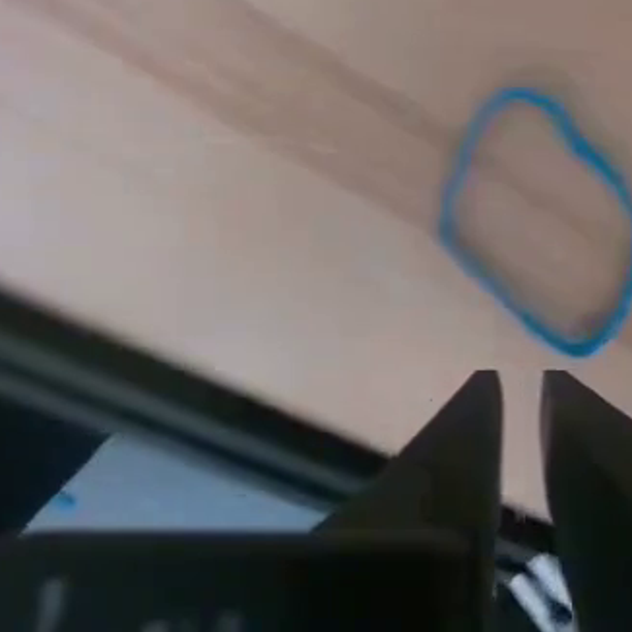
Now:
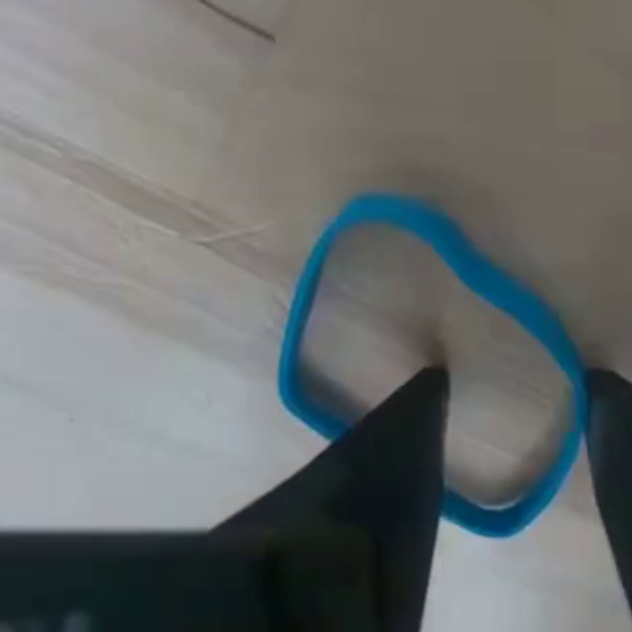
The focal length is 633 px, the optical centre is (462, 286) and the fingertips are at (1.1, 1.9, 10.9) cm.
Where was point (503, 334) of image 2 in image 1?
[589, 192]
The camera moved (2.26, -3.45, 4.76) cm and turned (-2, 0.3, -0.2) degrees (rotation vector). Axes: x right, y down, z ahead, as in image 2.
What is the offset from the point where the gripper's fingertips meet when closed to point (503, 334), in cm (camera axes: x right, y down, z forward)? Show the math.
Same point in image 1: (589, 192)
Lens distortion: small
Without the rotation = (589, 192) rotated by (2, -0.3, 0.2) degrees = (587, 170)
Disparity in y = 170 - 334 = -164 px
Pixels from centre = 170 - 286 = -116 px
Depth = (focal length · move down - pixels from centre · move ahead) / disparity = (633 · (-3.45) - (-116) · 4.76) / (-164) = (-2183.85 - (-552.16)) / (-164) = -1631.69 / (-164) = 9.9 cm
Right of the camera = (x - centre x) · depth / focal length = (503 - 462) · 9.9 / 633 = 0.6 cm
Down from the camera = (y - centre y) · depth / focal length = (334 - 286) · 9.9 / 633 = 0.8 cm
From the fingertips = (right, down, depth) - fingertips = (0.6, 0.8, 9.9) - (1.1, 1.9, 10.9) = (-0.5, -1.1, -1.0) cm
Is that point where the fingertips would close? maybe
